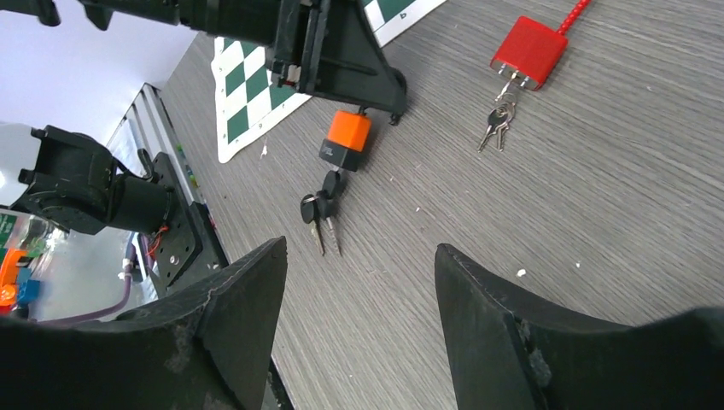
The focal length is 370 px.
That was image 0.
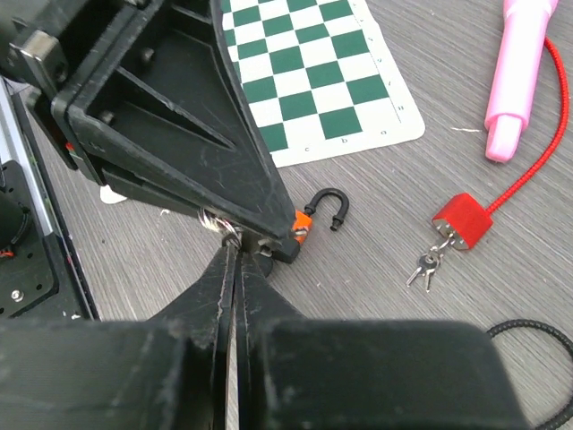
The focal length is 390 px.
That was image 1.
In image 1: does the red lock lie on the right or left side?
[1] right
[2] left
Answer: 1
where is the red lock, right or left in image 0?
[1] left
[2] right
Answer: 2
